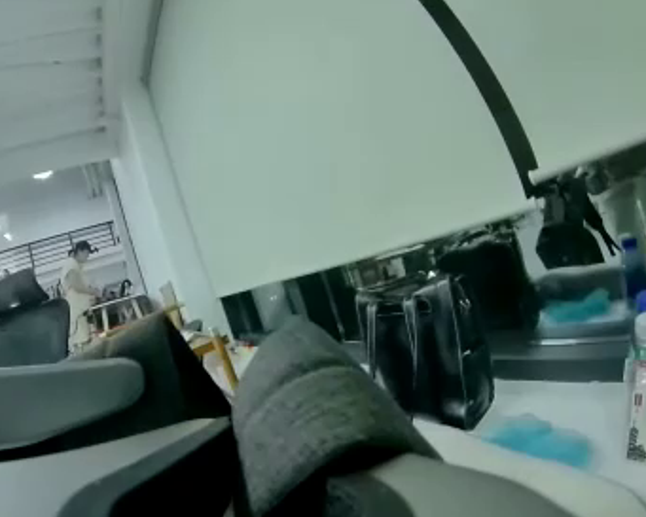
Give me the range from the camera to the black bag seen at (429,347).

0.546 m.

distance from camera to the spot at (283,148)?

0.861 m.

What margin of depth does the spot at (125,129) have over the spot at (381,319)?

1.168 m.

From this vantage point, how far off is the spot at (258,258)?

1.156 m.

